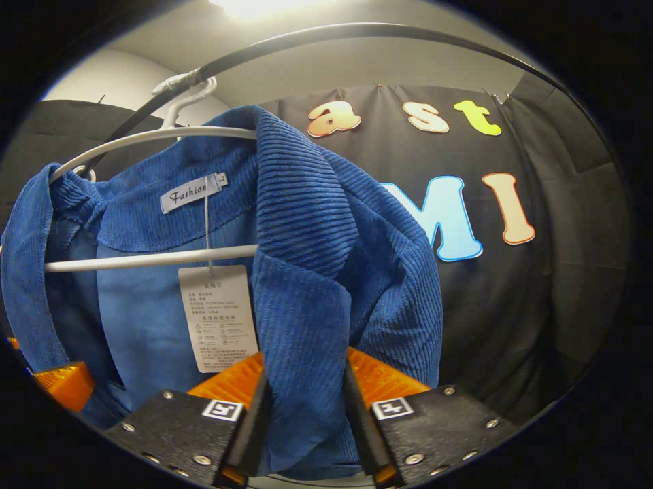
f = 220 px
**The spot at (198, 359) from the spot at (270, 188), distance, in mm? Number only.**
139

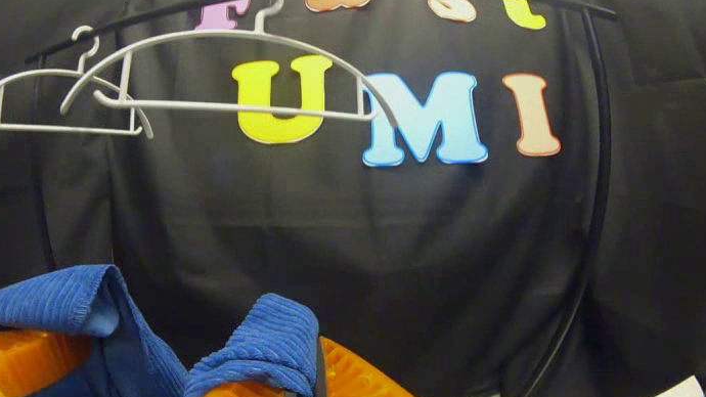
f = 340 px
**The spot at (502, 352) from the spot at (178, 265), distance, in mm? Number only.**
1117

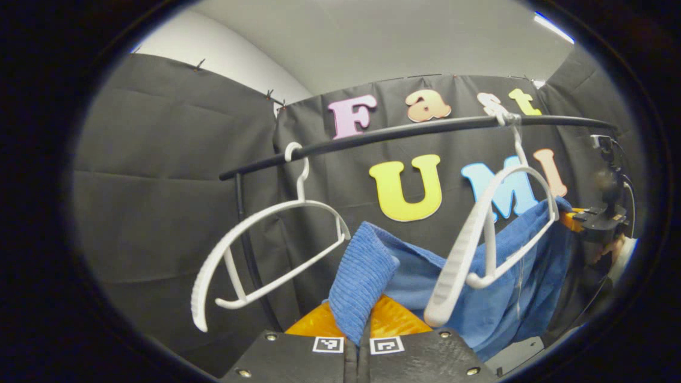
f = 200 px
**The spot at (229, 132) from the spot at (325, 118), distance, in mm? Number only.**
548

